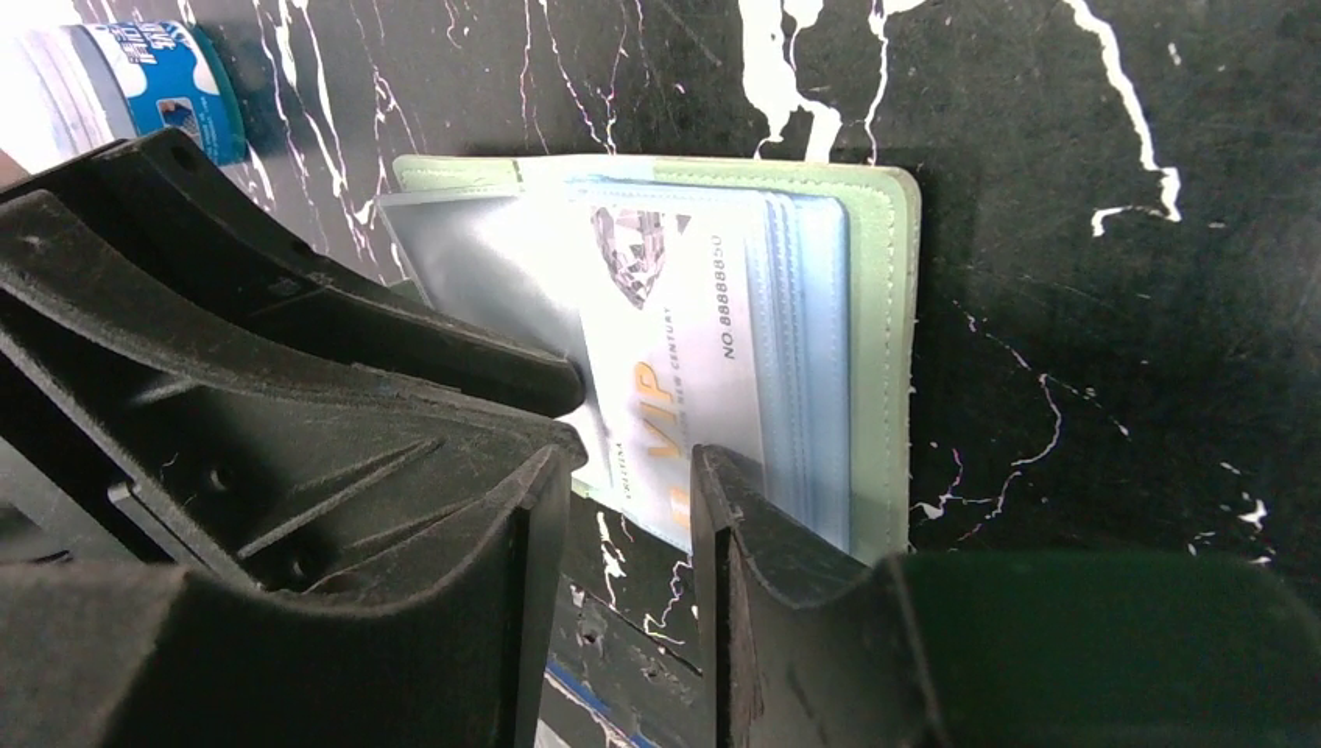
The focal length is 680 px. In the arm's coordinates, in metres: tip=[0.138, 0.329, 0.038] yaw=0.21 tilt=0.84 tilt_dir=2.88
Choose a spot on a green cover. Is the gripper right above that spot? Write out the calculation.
Green cover: pixel (873, 190)
Where the gripper would land: (681, 428)
Gap right in the picture ~ 0.038 m
Gap up in the picture ~ 0.062 m
Picture right, in the arm's axes = (cos(yaw), sin(yaw)) = (cos(0.21), sin(0.21)) = (0.978, 0.208)
Picture up, in the arm's axes = (-sin(yaw), cos(yaw)) = (-0.208, 0.978)
Move = gap right * picture right + gap up * picture up = 0.038 * (0.978, 0.208) + 0.062 * (-0.208, 0.978) = (0.024, 0.069) m
New position = tip + move = (0.138, 0.329) + (0.024, 0.069) = (0.162, 0.398) m
Length of the move = sqrt(0.024**2 + 0.069**2) = 0.073 m
Lined up (within 0.02 m)? 0.073 >= 0.02, so no
